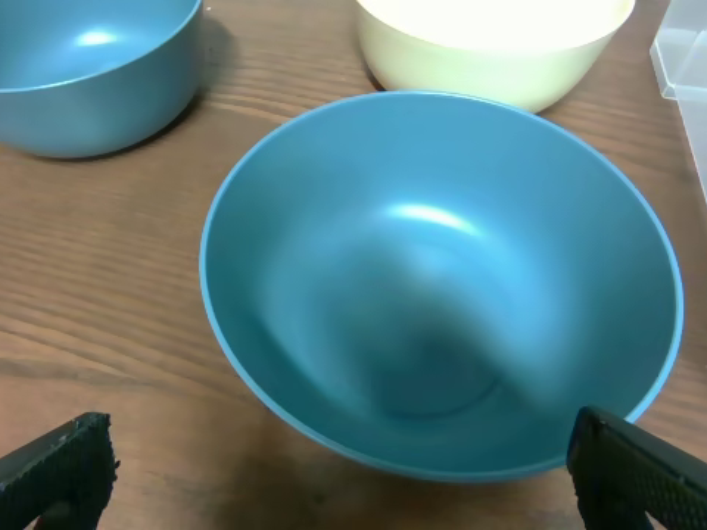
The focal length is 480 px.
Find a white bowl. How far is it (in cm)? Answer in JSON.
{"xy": [510, 50], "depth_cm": 23.8}
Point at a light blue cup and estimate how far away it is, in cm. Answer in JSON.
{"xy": [31, 61], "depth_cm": 33.2}
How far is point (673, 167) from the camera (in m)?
0.277
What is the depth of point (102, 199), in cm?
27.1
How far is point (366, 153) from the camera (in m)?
0.231
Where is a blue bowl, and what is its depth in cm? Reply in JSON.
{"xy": [441, 284], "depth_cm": 23.0}
